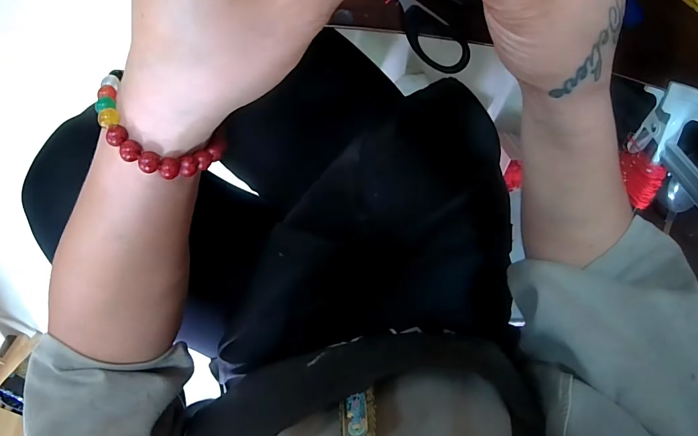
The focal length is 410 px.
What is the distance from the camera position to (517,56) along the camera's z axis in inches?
5.43

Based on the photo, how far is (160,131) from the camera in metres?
0.129

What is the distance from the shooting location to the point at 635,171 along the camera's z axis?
35.0 centimetres

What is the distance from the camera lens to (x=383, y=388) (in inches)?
8.23

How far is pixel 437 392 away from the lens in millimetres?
201

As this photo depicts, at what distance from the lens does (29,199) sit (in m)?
0.223

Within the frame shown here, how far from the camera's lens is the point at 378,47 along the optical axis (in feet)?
2.176

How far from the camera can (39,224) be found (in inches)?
8.96
